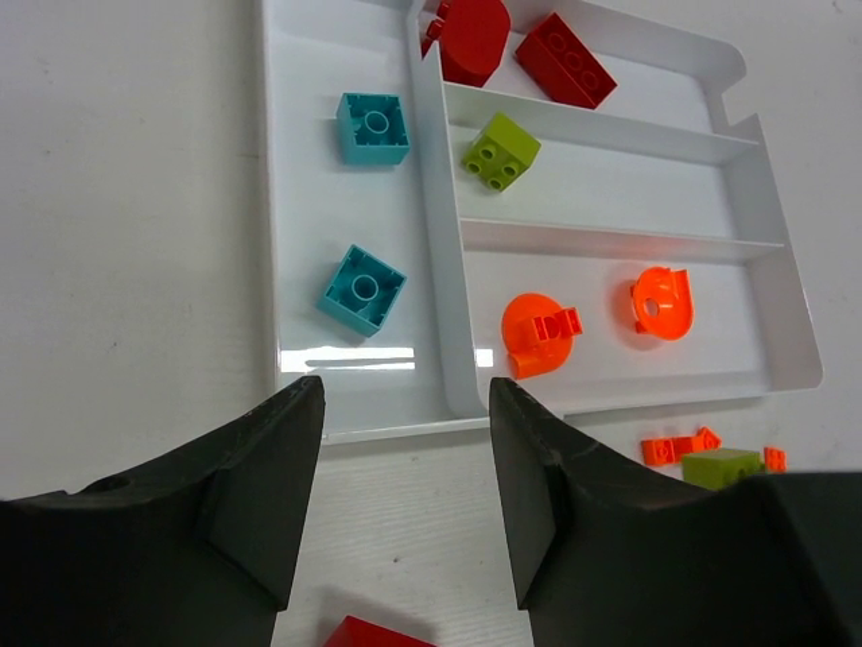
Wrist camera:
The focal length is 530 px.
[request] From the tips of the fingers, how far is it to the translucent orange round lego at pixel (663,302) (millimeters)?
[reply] I estimate 244 millimeters.
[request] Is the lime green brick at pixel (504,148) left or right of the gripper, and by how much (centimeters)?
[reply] 4.5 centimeters to the right to line up with the lime green brick at pixel (504,148).
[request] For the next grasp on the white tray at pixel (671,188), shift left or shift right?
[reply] I'm going with right.
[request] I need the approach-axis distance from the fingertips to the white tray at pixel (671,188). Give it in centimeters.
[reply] 23.9 centimeters forward.
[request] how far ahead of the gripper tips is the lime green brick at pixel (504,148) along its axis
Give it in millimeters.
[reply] Estimated 177 millimeters.
